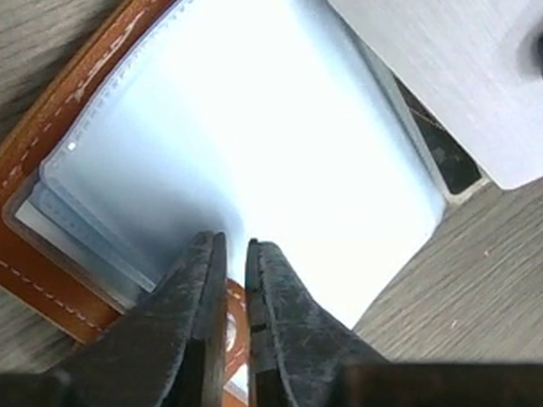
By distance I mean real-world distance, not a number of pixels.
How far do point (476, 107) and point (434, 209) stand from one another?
0.034 meters

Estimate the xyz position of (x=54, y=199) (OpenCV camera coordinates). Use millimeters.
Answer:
(-36, -1, 127)

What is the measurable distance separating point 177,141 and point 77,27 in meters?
0.027

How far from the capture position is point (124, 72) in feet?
0.417

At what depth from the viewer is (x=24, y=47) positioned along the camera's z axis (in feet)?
0.396

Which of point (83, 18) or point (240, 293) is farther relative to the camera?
point (240, 293)

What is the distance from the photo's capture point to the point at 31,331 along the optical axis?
0.464 ft

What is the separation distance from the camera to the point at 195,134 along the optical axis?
0.140 m

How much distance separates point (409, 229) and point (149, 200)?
0.074 meters

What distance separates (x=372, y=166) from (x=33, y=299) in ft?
0.256

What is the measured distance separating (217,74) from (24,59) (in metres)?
0.034

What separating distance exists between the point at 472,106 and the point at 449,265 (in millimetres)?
74

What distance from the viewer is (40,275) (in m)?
0.130

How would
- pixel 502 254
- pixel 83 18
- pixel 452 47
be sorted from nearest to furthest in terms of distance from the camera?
pixel 83 18, pixel 452 47, pixel 502 254

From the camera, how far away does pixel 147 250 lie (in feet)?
0.464

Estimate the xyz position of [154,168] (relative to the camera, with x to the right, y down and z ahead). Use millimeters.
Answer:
(-21, -6, 137)

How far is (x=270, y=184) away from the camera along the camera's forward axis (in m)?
0.155

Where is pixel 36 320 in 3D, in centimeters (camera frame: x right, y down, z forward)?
(-4.3, 2.1, 14.1)

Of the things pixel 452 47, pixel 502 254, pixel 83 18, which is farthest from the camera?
pixel 502 254

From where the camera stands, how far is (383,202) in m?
0.177

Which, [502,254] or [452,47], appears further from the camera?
[502,254]

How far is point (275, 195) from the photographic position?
157 millimetres
